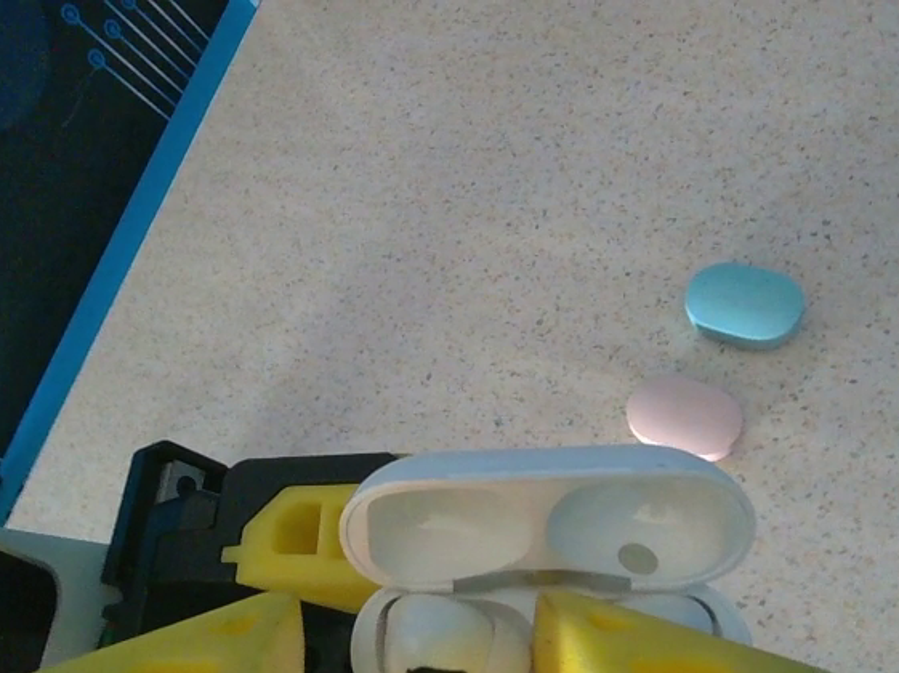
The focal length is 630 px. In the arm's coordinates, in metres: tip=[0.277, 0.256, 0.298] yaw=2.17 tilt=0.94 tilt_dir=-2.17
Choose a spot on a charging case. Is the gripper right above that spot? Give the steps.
Charging case: at (544, 521)
Where the gripper would land: (418, 623)
Gap right in the image ≈ 0.021 m
Gap up in the image ≈ 0.013 m
Image right, in the arm's axes = (cos(yaw), sin(yaw)) = (cos(2.17), sin(2.17)) = (-0.564, 0.826)
Image up, in the arm's axes = (-sin(yaw), cos(yaw)) = (-0.826, -0.564)
Move = gap right × image right + gap up × image up = 0.021 × (-0.564, 0.826) + 0.013 × (-0.826, -0.564) = (-0.023, 0.010) m
Target = tip + move = (0.277, 0.256) + (-0.023, 0.010) = (0.254, 0.266) m
Distance to move = √((-0.023)² + 0.010²) = 0.025 m
Lined up (within 0.02 m)? 0.025 ≥ 0.02, so no
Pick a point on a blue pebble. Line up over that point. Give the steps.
Blue pebble: at (744, 303)
Where the gripper would land: (418, 623)
Gap right in the image ≈ 0.073 m
Gap up in the image ≈ 0.168 m
Image right, in the arm's axes = (cos(yaw), sin(yaw)) = (cos(2.17), sin(2.17)) = (-0.564, 0.826)
Image up, in the arm's axes = (-sin(yaw), cos(yaw)) = (-0.826, -0.564)
Move = gap right × image right + gap up × image up = 0.073 × (-0.564, 0.826) + 0.168 × (-0.826, -0.564) = (-0.180, -0.034) m
Target = tip + move = (0.277, 0.256) + (-0.180, -0.034) = (0.097, 0.222) m
Distance to move = √((-0.180)² + (-0.034)²) = 0.183 m
Lined up before moving (within 0.02 m)? 0.183 ≥ 0.02, so no
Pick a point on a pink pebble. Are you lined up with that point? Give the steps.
Pink pebble: at (685, 419)
Where the gripper would land: (418, 623)
Gap right in the image ≈ 0.033 m
Gap up in the image ≈ 0.110 m
Image right, in the arm's axes = (cos(yaw), sin(yaw)) = (cos(2.17), sin(2.17)) = (-0.564, 0.826)
Image up, in the arm's axes = (-sin(yaw), cos(yaw)) = (-0.826, -0.564)
Move = gap right × image right + gap up × image up = 0.033 × (-0.564, 0.826) + 0.110 × (-0.826, -0.564) = (-0.109, -0.035) m
Target = tip + move = (0.277, 0.256) + (-0.109, -0.035) = (0.168, 0.221) m
Distance to move = √((-0.109)² + (-0.035)²) = 0.114 m
Lined up (within 0.02 m)? 0.114 ≥ 0.02, so no
